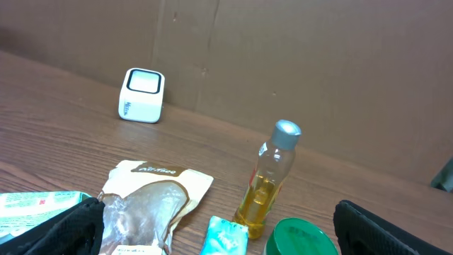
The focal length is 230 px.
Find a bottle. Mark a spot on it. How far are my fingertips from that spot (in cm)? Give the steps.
Where the fingertips would meet: pixel (224, 210), depth ≈ 9.5 cm
Bottle: pixel (276, 154), depth ≈ 27.0 cm
Forward = object depth - fingertip depth = 27.0 - 9.5 = 17.5 cm
Right of the fingertips ≈ 6.1 cm
Down from the fingertips ≈ -0.2 cm
Distance = √(forward² + right² + down²) = √(17.5² + 6.1² + (-0.2)²) = 18.5 cm
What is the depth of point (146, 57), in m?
0.627
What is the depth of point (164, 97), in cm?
66.1
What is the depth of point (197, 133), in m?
0.544
